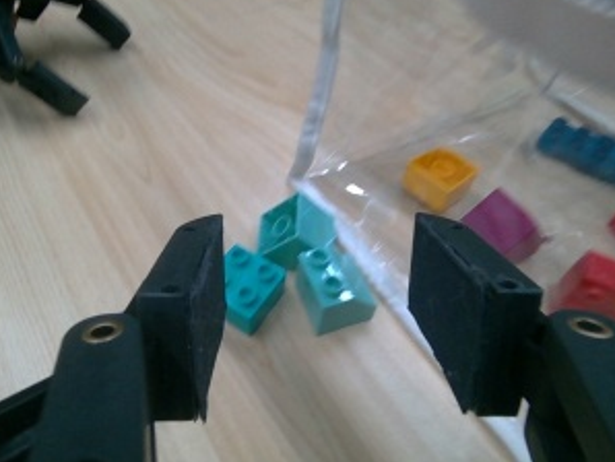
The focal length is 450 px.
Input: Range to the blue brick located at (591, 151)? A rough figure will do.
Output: 0.30m
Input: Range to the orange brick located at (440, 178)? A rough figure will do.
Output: 0.27m
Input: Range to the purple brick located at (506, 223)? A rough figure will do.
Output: 0.24m
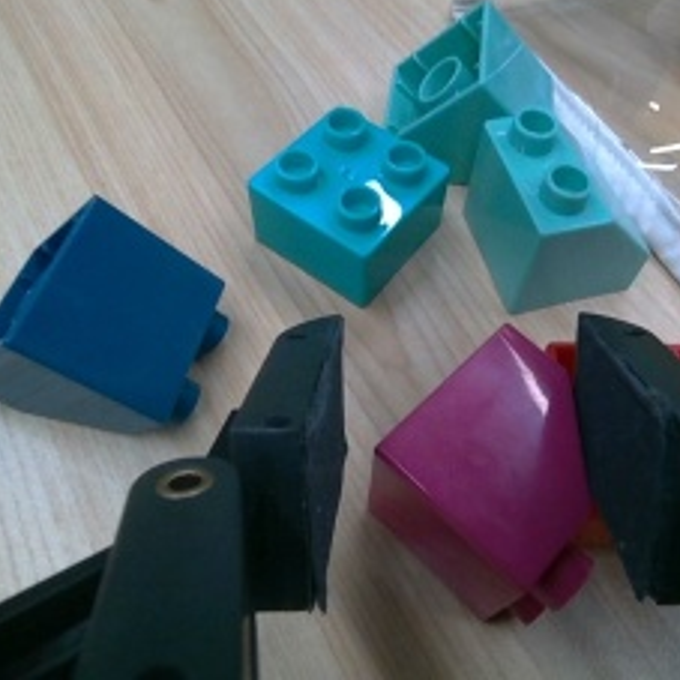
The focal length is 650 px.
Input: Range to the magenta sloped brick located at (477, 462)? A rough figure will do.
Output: 0.09m
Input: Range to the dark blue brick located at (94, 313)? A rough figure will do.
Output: 0.11m
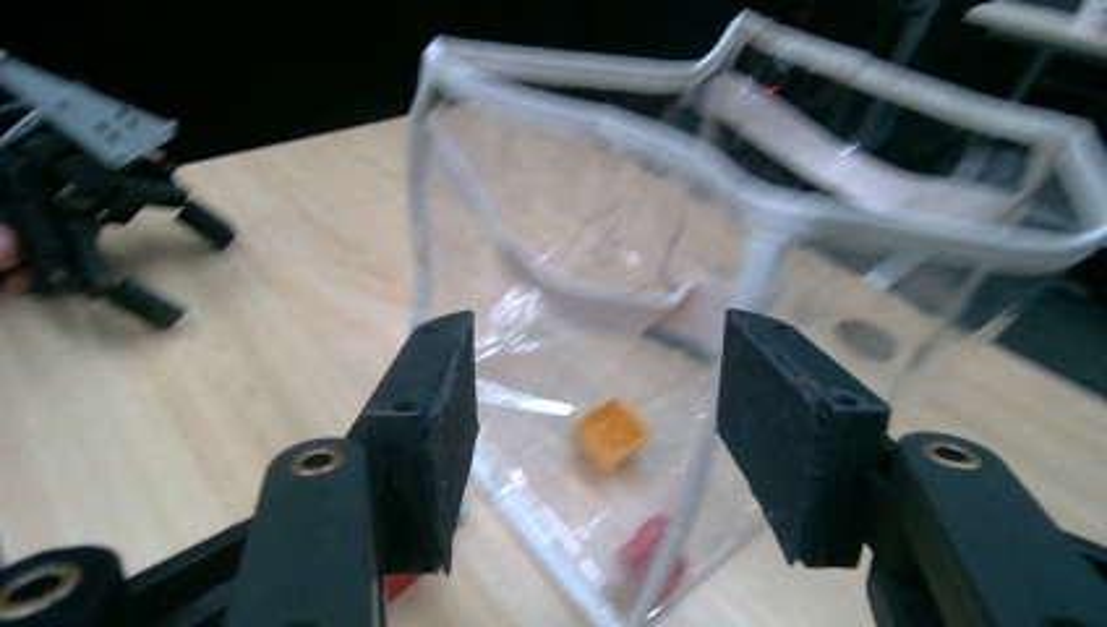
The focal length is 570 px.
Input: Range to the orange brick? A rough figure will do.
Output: 0.33m
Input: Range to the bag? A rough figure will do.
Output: 0.26m
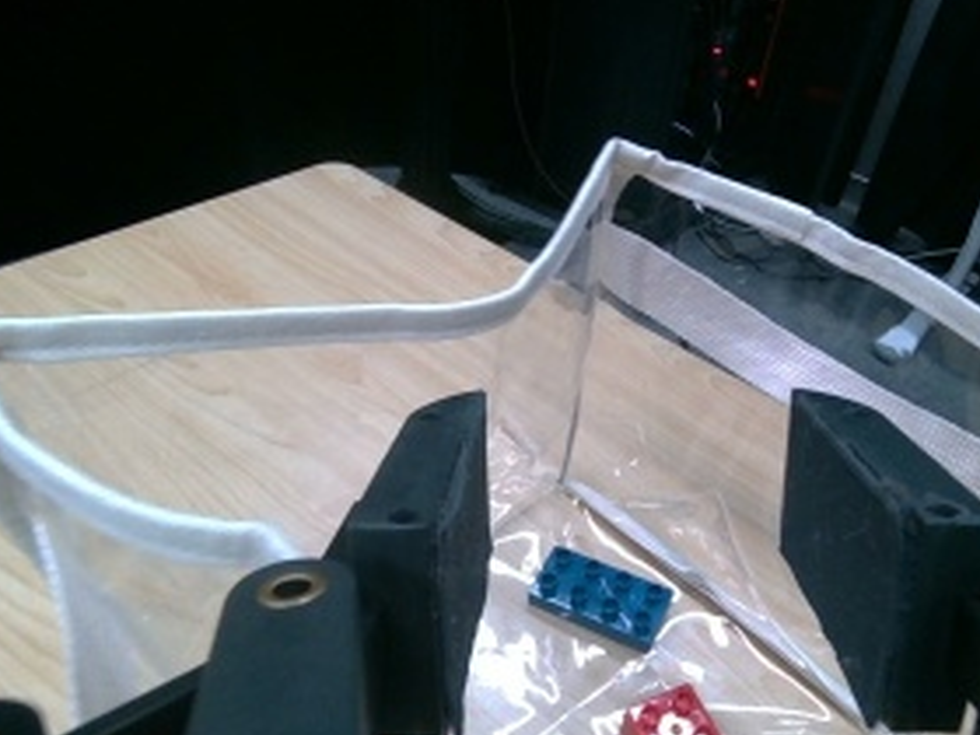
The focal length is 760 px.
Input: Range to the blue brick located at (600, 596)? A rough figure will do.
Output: 0.36m
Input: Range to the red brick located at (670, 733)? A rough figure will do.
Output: 0.31m
